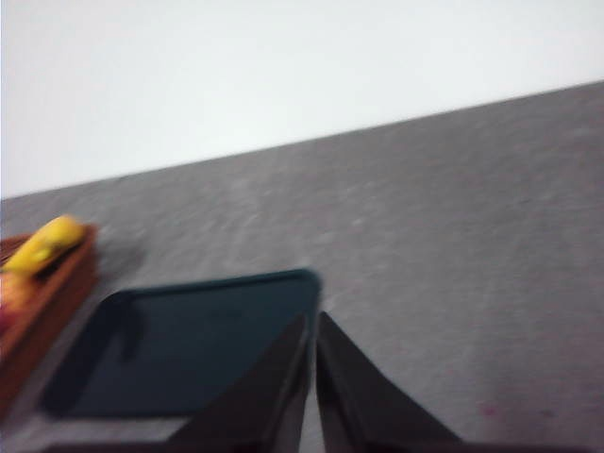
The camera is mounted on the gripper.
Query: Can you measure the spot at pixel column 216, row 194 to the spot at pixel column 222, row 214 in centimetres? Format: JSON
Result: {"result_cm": 6.6}
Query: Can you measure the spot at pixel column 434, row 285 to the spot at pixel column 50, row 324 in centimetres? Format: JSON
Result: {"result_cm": 40.9}
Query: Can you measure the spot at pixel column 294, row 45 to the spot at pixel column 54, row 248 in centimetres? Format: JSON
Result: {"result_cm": 43.9}
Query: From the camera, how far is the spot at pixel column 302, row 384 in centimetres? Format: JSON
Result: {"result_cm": 10.5}
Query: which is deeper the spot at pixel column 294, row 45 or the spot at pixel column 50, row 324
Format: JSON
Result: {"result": "spot at pixel column 294, row 45"}
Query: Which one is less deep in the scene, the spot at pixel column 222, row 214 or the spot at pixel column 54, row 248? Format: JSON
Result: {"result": "spot at pixel column 54, row 248"}
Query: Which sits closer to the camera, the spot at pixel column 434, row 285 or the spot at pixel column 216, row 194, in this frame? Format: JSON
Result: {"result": "spot at pixel column 434, row 285"}
